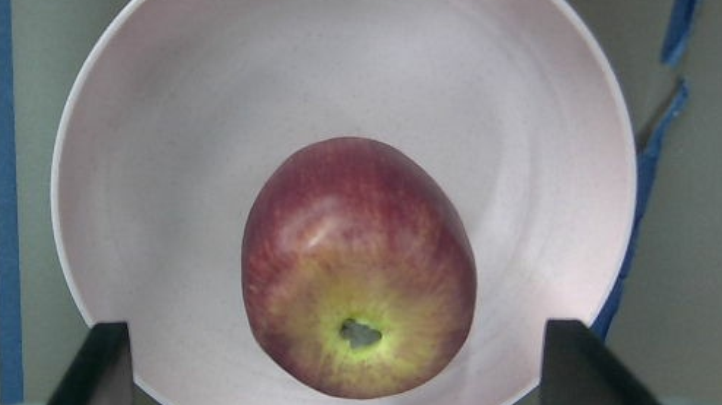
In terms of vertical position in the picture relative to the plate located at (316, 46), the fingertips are further down.
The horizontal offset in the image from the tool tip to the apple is 0.008 m right.
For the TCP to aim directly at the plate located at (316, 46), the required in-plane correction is 0.003 m left and 0.066 m up.
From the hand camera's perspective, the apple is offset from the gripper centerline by 0.004 m up.
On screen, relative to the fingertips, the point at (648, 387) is lower.
